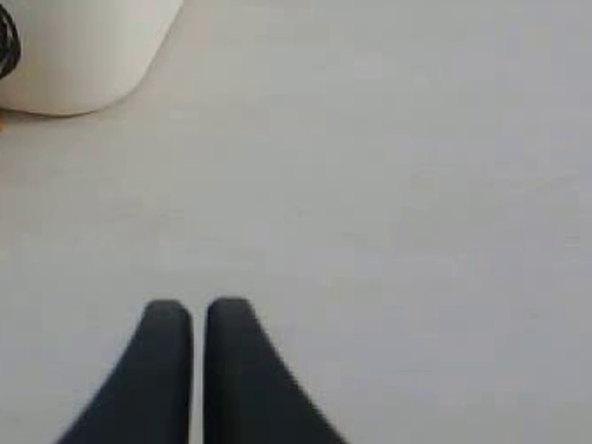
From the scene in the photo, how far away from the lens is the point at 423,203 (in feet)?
1.381

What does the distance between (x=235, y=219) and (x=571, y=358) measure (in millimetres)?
151

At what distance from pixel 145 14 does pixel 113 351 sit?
19.6 centimetres

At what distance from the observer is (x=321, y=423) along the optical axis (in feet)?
0.287

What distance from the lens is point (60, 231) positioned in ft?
1.275

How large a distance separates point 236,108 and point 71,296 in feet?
0.516

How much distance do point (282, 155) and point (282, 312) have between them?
10.5 cm

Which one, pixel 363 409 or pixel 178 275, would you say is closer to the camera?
pixel 363 409

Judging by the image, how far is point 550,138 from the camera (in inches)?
18.37

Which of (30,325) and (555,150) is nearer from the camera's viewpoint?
(30,325)

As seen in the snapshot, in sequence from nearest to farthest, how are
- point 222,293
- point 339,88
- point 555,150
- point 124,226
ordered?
point 222,293, point 124,226, point 555,150, point 339,88

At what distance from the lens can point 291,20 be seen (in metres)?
0.549

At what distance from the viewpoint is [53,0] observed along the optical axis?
39.9 centimetres

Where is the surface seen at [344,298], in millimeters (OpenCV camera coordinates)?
(20, 31, 371)

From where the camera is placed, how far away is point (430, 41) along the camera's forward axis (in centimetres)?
53.9

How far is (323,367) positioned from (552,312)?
0.100 m

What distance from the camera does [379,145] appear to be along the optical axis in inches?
17.86

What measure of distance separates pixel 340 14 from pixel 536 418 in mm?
308

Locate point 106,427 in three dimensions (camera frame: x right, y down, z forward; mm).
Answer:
(-18, 19, 84)

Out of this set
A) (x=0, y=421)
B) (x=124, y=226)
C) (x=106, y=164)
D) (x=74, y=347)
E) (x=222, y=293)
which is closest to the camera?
(x=0, y=421)

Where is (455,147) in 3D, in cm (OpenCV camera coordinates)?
(8.2, -3.9, 45.6)

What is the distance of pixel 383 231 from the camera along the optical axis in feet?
1.322

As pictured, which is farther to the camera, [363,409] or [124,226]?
[124,226]
